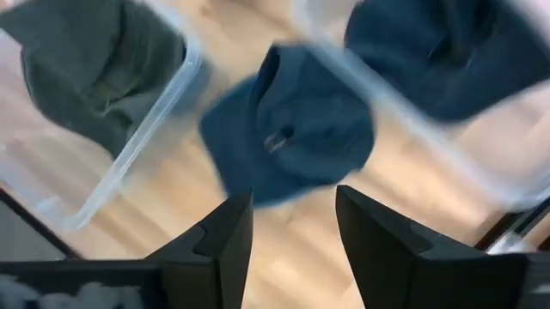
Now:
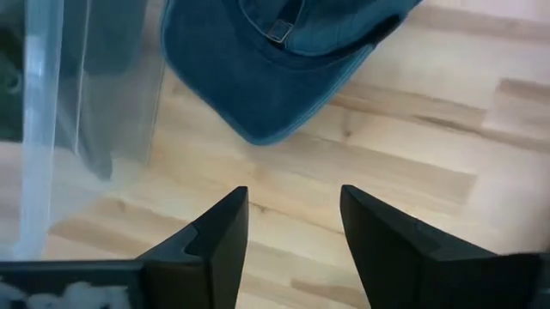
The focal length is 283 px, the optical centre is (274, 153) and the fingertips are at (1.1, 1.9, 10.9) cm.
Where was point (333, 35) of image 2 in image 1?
[299, 164]
